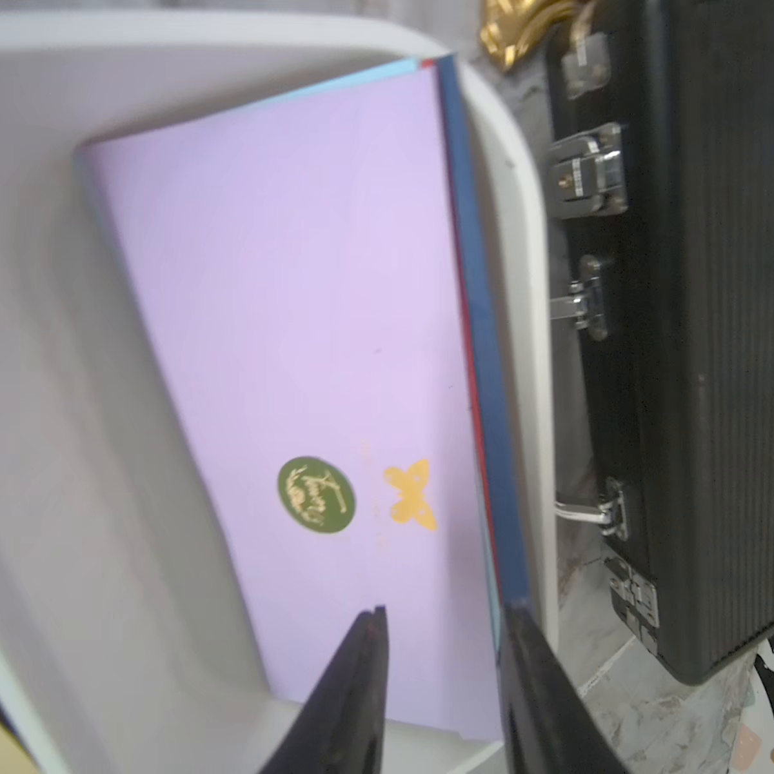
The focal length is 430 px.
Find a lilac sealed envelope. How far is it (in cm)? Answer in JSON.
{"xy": [289, 302], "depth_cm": 12.6}
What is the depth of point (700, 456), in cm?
18.0
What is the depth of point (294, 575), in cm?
16.8
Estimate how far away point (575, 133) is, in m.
0.17
